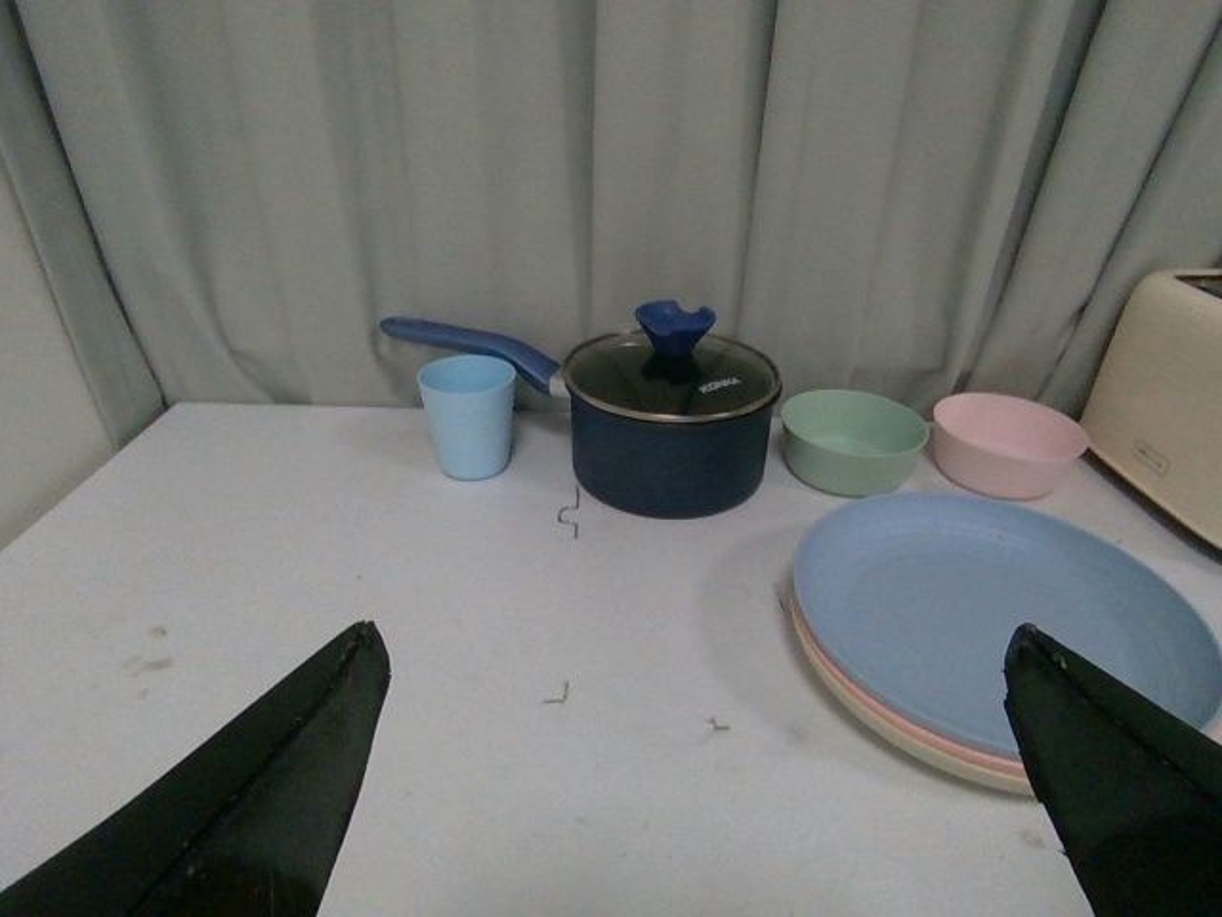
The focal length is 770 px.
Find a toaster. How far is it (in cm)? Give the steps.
Pixel: (1152, 419)
Edge pixels: (1151, 276), (1151, 499)
Span in the image = 499 - 276 = 223 px
Actual span ≈ 18.0 cm
Distance = focal length × actual span / span in the image = 770 × 18.0 / 223 = 62.2 cm
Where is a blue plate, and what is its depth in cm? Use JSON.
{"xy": [913, 583], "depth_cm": 50.5}
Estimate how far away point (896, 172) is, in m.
0.589
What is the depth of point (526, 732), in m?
0.404
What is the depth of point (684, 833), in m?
0.355
